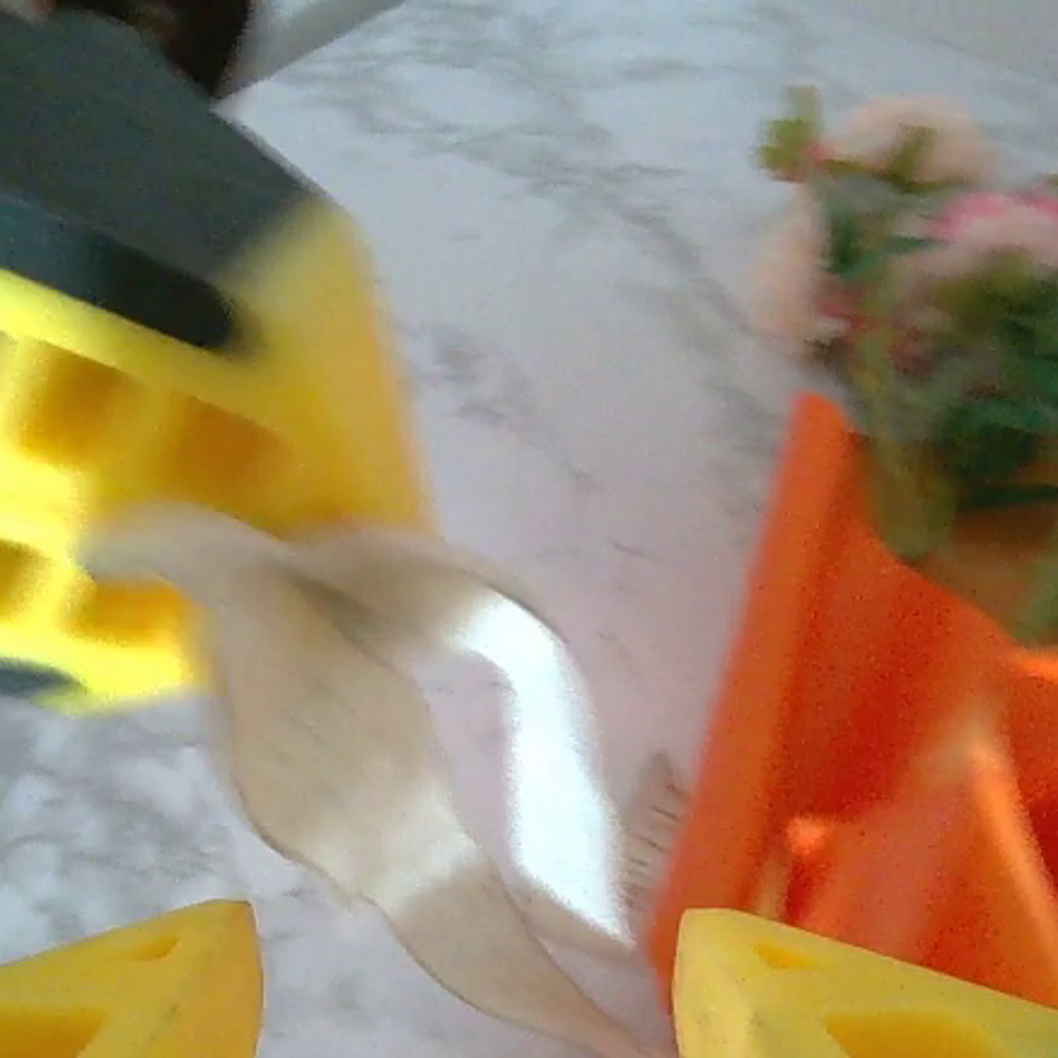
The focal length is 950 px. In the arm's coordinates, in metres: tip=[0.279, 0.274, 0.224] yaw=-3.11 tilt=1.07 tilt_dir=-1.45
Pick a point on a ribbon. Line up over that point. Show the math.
Ribbon: pixel (392, 774)
Where the gripper would land: below the image
Offset right in the image: about -0.007 m
Offset up in the image: about 0.017 m
Image right, in the arm's axes = (cos(yaw), sin(yaw)) = (cos(-3.11), sin(-3.11)) = (-1.000, -0.032)
Image up, in the arm's axes = (-sin(yaw), cos(yaw)) = (0.032, -1.000)
Move = offset right * image right + offset up * image up = -0.007 * (-1.000, -0.032) + 0.017 * (0.032, -1.000) = (0.008, -0.017) m
Target = tip + move = (0.279, 0.274) + (0.008, -0.017) = (0.287, 0.257) m
Distance to move = sqrt(0.008^2 + (-0.017)^2) = 0.019 m
Lined up to begin with (within 0.02 m)? 0.019 < 0.02, so yes
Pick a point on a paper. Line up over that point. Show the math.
Paper: pixel (334, 754)
Where the gripper would land: below the image
Offset right in the image: about -0.012 m
Offset up in the image: about 0.017 m
Image right, in the arm's axes = (cos(yaw), sin(yaw)) = (cos(-3.11), sin(-3.11)) = (-1.000, -0.032)
Image up, in the arm's axes = (-sin(yaw), cos(yaw)) = (0.032, -1.000)
Move = offset right * image right + offset up * image up = -0.012 * (-1.000, -0.032) + 0.017 * (0.032, -1.000) = (0.013, -0.017) m
Target = tip + move = (0.279, 0.274) + (0.013, -0.017) = (0.292, 0.257) m
Distance to move = sqrt(0.013^2 + (-0.017)^2) = 0.021 m
Lined up to begin with (within 0.02 m)? 0.021 >= 0.02, so no
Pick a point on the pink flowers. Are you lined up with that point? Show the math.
Pink flowers: pixel (1010, 235)
Where the gripper would land: below the image
Offset right in the image: about 0.180 m
Offset up in the image: about 0.288 m
Image right, in the arm's axes = (cos(yaw), sin(yaw)) = (cos(-3.11), sin(-3.11)) = (-1.000, -0.032)
Image up, in the arm's axes = (-sin(yaw), cos(yaw)) = (0.032, -1.000)
Move = offset right * image right + offset up * image up = 0.180 * (-1.000, -0.032) + 0.288 * (0.032, -1.000) = (-0.171, -0.294) m
Target = tip + move = (0.279, 0.274) + (-0.171, -0.294) = (0.108, -0.020) m
Distance to move = sqrt((-0.171)^2 + (-0.294)^2) = 0.340 m
Lined up (within 0.02 m)? 0.340 >= 0.02, so no
